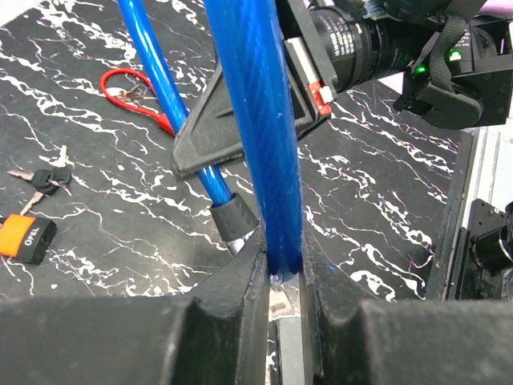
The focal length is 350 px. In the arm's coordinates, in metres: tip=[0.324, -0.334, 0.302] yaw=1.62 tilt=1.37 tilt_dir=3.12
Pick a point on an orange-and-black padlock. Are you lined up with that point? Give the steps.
Orange-and-black padlock: pixel (23, 237)
Where the gripper would land, going straight down: (210, 323)
Offset right in the image ~ -0.200 m
Offset up in the image ~ 0.072 m
Image right, in the arm's axes = (cos(yaw), sin(yaw)) = (cos(1.62), sin(1.62)) = (-0.049, 0.999)
Image up, in the arm's axes = (-sin(yaw), cos(yaw)) = (-0.999, -0.049)
Move = offset right * image right + offset up * image up = -0.200 * (-0.049, 0.999) + 0.072 * (-0.999, -0.049) = (-0.062, -0.203) m
New position = tip + move = (0.324, -0.334) + (-0.062, -0.203) = (0.262, -0.537) m
Distance to move = sqrt((-0.062)**2 + (-0.203)**2) = 0.212 m
Lined up (within 0.02 m)? 0.212 >= 0.02, so no
